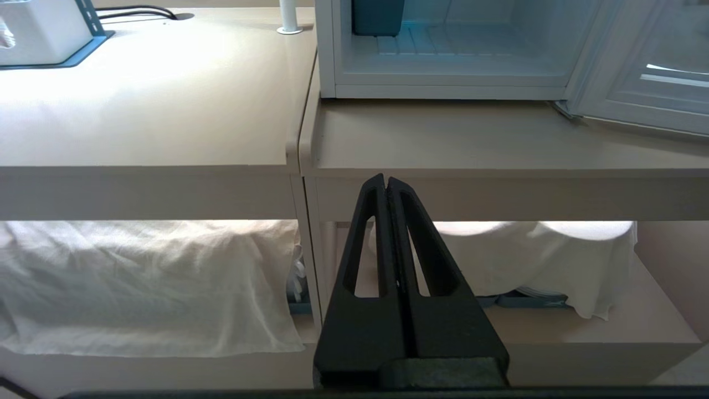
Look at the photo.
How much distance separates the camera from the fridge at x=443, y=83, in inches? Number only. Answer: 20.3
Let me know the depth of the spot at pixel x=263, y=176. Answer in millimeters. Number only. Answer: 450
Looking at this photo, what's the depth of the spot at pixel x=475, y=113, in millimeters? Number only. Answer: 525
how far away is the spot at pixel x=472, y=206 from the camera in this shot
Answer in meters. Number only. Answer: 0.479
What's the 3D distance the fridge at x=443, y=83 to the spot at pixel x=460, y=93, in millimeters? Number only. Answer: 29
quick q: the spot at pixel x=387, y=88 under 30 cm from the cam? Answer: No
